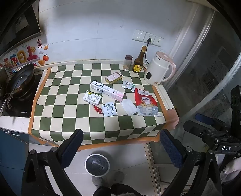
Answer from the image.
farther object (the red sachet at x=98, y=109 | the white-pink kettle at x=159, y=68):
the white-pink kettle
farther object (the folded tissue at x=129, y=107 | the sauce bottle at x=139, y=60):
the sauce bottle
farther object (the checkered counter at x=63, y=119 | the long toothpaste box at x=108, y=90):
the long toothpaste box
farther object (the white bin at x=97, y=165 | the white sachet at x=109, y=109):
the white bin
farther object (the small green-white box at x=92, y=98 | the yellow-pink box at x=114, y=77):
the yellow-pink box
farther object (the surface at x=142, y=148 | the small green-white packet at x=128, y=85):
the surface at x=142, y=148
